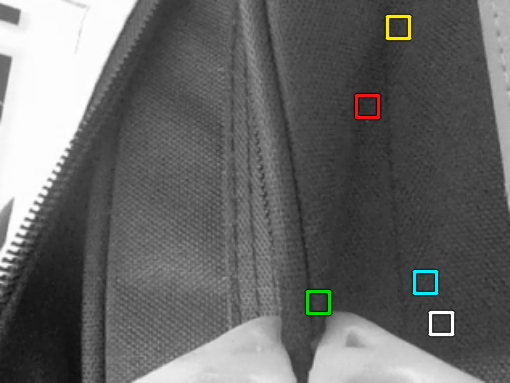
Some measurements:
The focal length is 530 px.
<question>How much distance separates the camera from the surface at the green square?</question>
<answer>8.7 cm</answer>
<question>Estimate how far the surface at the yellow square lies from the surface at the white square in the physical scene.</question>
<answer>6.6 cm</answer>
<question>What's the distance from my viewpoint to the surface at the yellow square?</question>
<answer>11.8 cm</answer>
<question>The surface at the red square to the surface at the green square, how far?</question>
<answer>4.7 cm</answer>
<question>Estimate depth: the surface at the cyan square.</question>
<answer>10.8 cm</answer>
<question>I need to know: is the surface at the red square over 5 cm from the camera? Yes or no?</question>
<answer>yes</answer>
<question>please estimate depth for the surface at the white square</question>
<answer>10.5 cm</answer>
